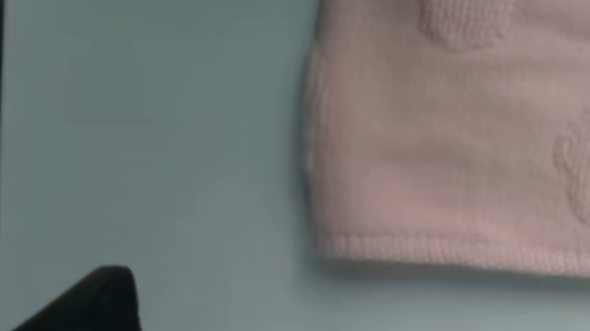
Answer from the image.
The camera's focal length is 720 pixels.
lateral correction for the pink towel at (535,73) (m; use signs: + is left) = -0.03
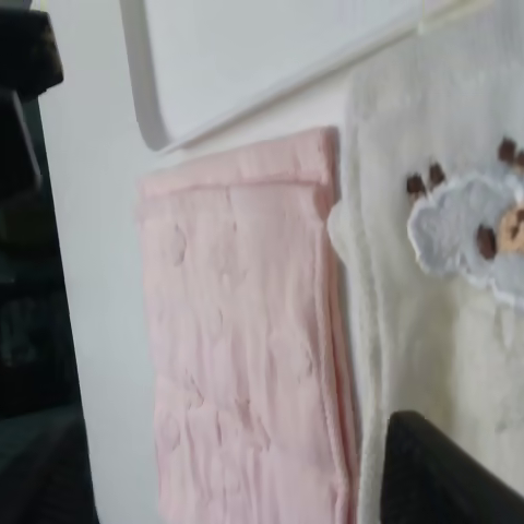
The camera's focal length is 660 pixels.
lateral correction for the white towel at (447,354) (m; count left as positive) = -0.05
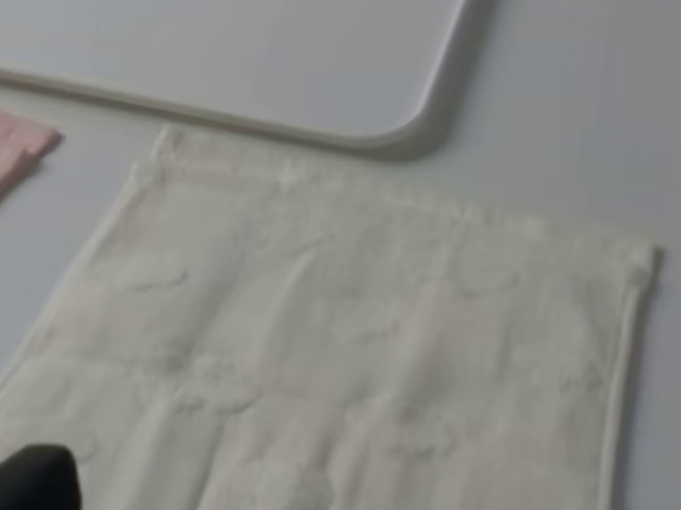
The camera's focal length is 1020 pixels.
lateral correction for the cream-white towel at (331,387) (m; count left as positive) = 0.05
